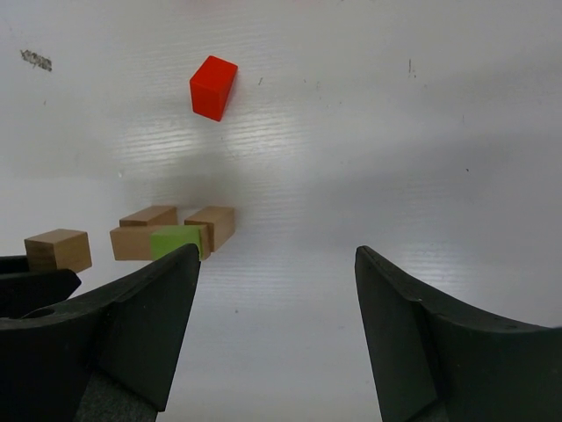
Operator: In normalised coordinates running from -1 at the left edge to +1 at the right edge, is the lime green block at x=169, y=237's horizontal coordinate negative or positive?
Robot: negative
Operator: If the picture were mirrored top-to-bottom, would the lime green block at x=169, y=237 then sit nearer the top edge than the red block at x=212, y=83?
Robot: yes
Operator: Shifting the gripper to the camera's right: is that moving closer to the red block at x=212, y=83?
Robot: no
